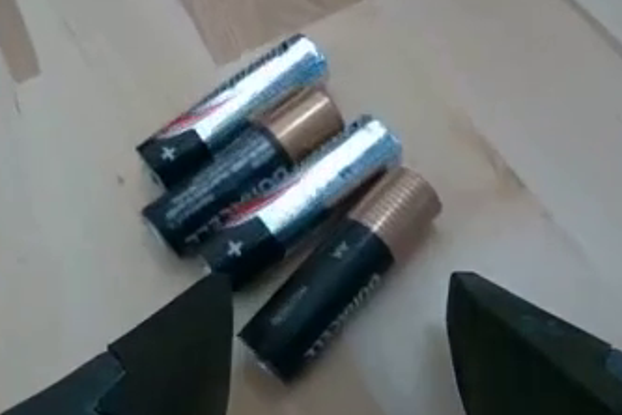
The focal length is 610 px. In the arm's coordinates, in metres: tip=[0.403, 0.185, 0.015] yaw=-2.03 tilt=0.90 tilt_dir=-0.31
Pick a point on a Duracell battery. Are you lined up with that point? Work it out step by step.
Duracell battery: at (314, 303)
Where the gripper would land if it went straight down: (340, 316)
Offset right in the image ≈ -0.005 m
Offset up in the image ≈ 0.002 m
Image right, in the arm's axes = (cos(yaw), sin(yaw)) = (cos(-2.03), sin(-2.03)) = (-0.443, -0.896)
Image up, in the arm's axes = (-sin(yaw), cos(yaw)) = (0.896, -0.443)
Move = offset right * image right + offset up * image up = -0.005 * (-0.443, -0.896) + 0.002 * (0.896, -0.443) = (0.004, 0.004) m
Target = tip + move = (0.403, 0.185) + (0.004, 0.004) = (0.407, 0.189) m
Length of the move = sqrt(0.004^2 + 0.004^2) = 0.006 m
Lined up (within 0.02 m)? 0.006 < 0.02, so yes
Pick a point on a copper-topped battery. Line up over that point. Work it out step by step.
Copper-topped battery: at (396, 210)
Where the gripper would land if it went straight down: (340, 316)
Offset right in the image ≈ 0.012 m
Offset up in the image ≈ 0.021 m
Image right, in the arm's axes = (cos(yaw), sin(yaw)) = (cos(-2.03), sin(-2.03)) = (-0.443, -0.896)
Image up, in the arm's axes = (-sin(yaw), cos(yaw)) = (0.896, -0.443)
Move = offset right * image right + offset up * image up = 0.012 * (-0.443, -0.896) + 0.021 * (0.896, -0.443) = (0.014, -0.020) m
Target = tip + move = (0.403, 0.185) + (0.014, -0.020) = (0.417, 0.165) m
Length of the move = sqrt(0.014^2 + (-0.020)^2) = 0.024 m
Lined up to begin with (within 0.02 m)? 0.024 >= 0.02, so no
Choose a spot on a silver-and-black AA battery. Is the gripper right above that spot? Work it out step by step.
Silver-and-black AA battery: at (178, 150)
Where the gripper would land if it went straight down: (340, 316)
Offset right in the image ≈ -0.035 m
Offset up in the image ≈ 0.039 m
Image right, in the arm's axes = (cos(yaw), sin(yaw)) = (cos(-2.03), sin(-2.03)) = (-0.443, -0.896)
Image up, in the arm's axes = (-sin(yaw), cos(yaw)) = (0.896, -0.443)
Move = offset right * image right + offset up * image up = -0.035 * (-0.443, -0.896) + 0.039 * (0.896, -0.443) = (0.050, 0.014) m
Target = tip + move = (0.403, 0.185) + (0.050, 0.014) = (0.453, 0.199) m
Length of the move = sqrt(0.050^2 + 0.014^2) = 0.052 m
Lined up (within 0.02 m)? 0.052 >= 0.02, so no
